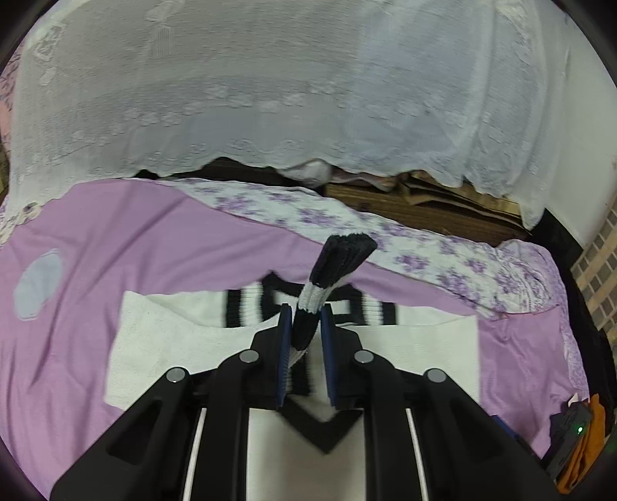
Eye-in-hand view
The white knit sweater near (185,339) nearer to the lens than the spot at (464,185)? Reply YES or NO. YES.
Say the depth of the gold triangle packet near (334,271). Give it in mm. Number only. Not visible.
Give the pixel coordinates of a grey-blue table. No grey-blue table in view.
